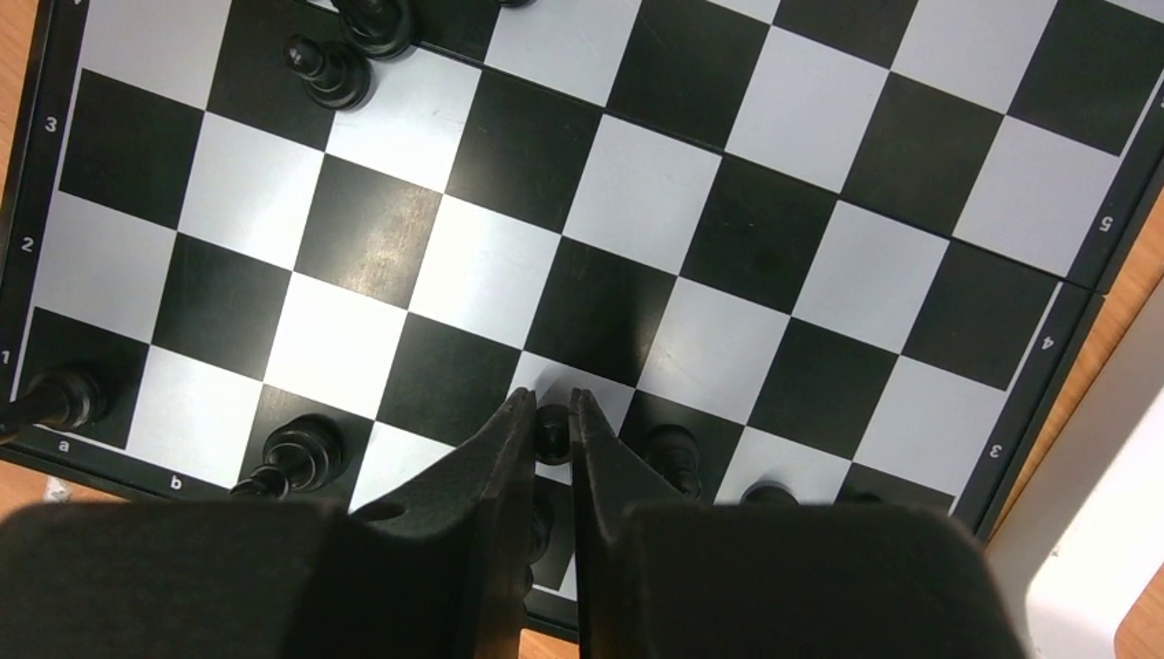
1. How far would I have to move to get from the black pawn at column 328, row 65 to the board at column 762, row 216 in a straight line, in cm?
around 10.9cm
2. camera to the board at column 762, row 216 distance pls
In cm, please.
around 15.0cm
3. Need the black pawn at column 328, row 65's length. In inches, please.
around 0.8in
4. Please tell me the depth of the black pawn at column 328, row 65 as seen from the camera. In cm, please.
around 13.1cm
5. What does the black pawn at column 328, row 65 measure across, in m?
around 0.014m
